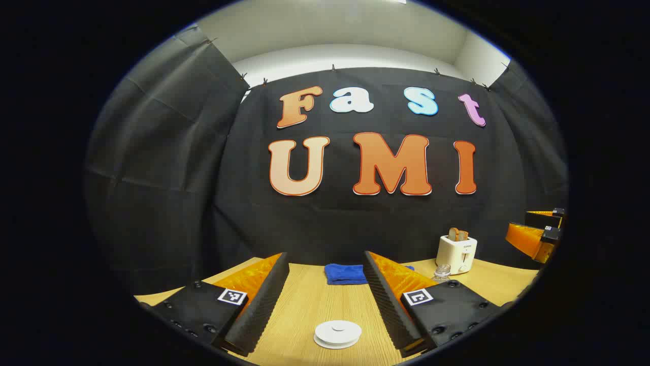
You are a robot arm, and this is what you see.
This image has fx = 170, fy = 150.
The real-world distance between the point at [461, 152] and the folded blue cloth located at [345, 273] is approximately eighty-three centimetres.
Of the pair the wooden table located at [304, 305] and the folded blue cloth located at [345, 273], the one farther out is the folded blue cloth.
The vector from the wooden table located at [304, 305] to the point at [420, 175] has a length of seventy-five centimetres.
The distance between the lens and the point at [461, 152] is fifty-eight centimetres.
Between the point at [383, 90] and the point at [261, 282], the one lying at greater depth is the point at [383, 90].
